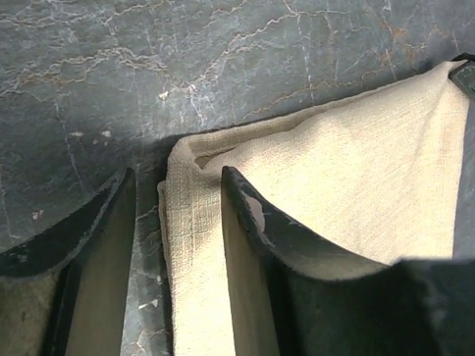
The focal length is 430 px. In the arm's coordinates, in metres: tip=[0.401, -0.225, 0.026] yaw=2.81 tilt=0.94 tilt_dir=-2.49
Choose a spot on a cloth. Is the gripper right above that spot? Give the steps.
Cloth: at (353, 162)
Going straight down, the gripper lands at: (168, 174)
Offset right in the image ~ 0.112 m
Offset up in the image ~ -0.011 m, ignoring height (the point only appears above the landing spot because of the viewpoint)
Image right, in the arm's axes = (cos(yaw), sin(yaw)) = (cos(2.81), sin(2.81)) = (-0.946, 0.326)
Image up, in the arm's axes = (-sin(yaw), cos(yaw)) = (-0.326, -0.946)
Move = offset right * image right + offset up * image up = 0.112 * (-0.946, 0.326) + (-0.011) * (-0.326, -0.946) = (-0.102, 0.047) m
Goal = tip + move = (0.401, -0.225) + (-0.102, 0.047) = (0.299, -0.178) m
Distance to move = sqrt((-0.102)**2 + 0.047**2) = 0.112 m
Lined up (within 0.02 m)? 0.112 >= 0.02, so no
